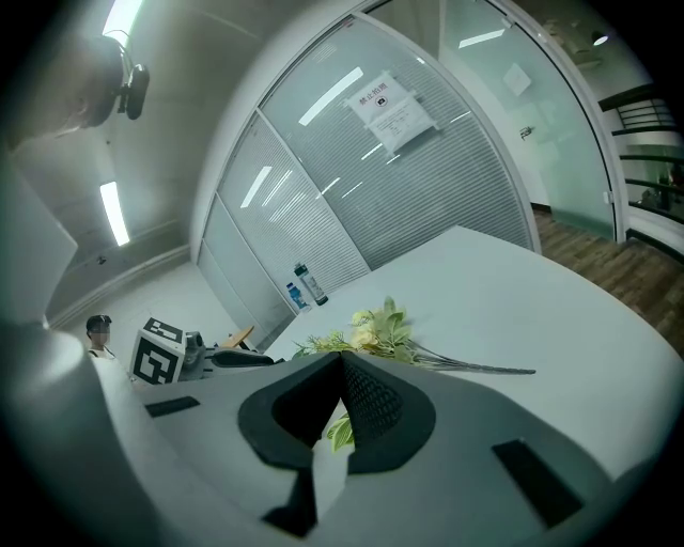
### Report the depth value at the point at x=195, y=266. Use inches.
Roughly 114.5 inches from the viewpoint.

### I'd like to know the distance between the point at x=193, y=295 and the point at x=195, y=266. Use inches.
About 26.4 inches apart.

### What is the Euclidean distance between the point at x=393, y=344 and the point at x=211, y=286? Use inches.
roughly 156.7 inches

